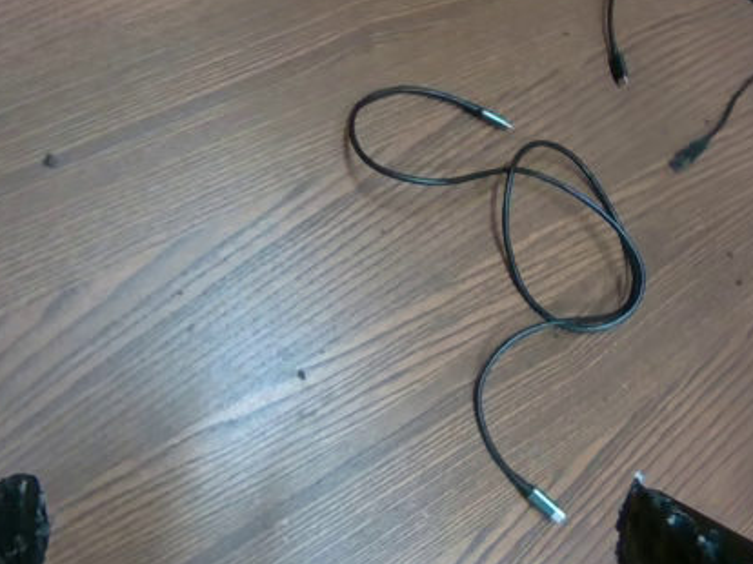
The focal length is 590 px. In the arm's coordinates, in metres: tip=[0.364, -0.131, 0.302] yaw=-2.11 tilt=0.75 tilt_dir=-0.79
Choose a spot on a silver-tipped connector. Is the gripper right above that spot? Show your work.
Silver-tipped connector: at (541, 499)
Going straight down, the gripper lands at: (229, 474)
Offset right in the image ≈ 0.224 m
Offset up in the image ≈ -0.015 m
Image right, in the arm's axes = (cos(yaw), sin(yaw)) = (cos(-2.11), sin(-2.11)) = (-0.513, -0.858)
Image up, in the arm's axes = (-sin(yaw), cos(yaw)) = (0.858, -0.513)
Move = offset right * image right + offset up * image up = 0.224 * (-0.513, -0.858) + (-0.015) * (0.858, -0.513) = (-0.128, -0.184) m
New position = tip + move = (0.364, -0.131) + (-0.128, -0.184) = (0.236, -0.315) m
Distance to move = sqrt((-0.128)^2 + (-0.184)^2) = 0.224 m
Lined up (within 0.02 m)? 0.224 >= 0.02, so no
